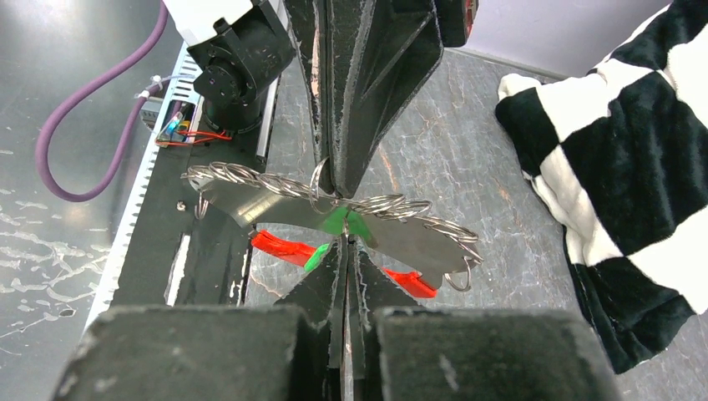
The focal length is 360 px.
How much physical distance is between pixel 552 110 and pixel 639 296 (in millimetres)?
254

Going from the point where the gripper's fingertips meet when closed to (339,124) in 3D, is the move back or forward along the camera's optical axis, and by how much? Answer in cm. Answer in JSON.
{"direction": "back", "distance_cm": 1.8}

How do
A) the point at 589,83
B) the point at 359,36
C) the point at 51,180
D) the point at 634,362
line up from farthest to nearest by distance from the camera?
the point at 589,83 > the point at 634,362 > the point at 51,180 > the point at 359,36

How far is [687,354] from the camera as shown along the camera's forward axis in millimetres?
485

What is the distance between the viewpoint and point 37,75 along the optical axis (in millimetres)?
398

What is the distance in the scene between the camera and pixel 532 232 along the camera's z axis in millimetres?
500

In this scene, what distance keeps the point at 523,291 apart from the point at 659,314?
165 mm

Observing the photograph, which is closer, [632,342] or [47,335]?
[47,335]

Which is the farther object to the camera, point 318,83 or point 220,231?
point 220,231

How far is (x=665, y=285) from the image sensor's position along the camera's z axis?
418 millimetres

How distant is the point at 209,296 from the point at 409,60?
29.9 cm

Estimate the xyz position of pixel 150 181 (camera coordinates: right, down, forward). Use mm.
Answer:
(-214, -21, 382)

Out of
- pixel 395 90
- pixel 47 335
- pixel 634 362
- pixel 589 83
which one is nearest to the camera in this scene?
pixel 395 90

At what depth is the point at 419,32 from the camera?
14.5 centimetres

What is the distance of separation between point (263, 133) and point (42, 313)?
0.28 metres

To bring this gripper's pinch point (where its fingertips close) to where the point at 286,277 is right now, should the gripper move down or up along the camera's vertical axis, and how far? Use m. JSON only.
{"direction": "down", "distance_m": 0.064}

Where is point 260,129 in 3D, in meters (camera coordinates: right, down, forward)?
(-0.113, -0.090, 0.445)

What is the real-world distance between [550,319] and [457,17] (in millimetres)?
145

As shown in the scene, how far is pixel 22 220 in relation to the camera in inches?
13.22

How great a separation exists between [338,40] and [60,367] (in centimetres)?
35.5

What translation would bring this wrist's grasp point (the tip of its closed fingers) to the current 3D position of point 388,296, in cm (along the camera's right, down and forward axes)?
(1.0, 0.6, -6.5)

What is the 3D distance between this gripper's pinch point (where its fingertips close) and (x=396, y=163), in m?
0.35

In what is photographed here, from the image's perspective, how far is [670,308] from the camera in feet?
1.44

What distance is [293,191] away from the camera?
0.15 metres

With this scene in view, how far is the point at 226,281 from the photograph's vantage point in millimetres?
365

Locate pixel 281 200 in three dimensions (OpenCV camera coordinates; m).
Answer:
(-0.031, -0.001, 0.157)

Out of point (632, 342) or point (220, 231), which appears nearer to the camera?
point (220, 231)
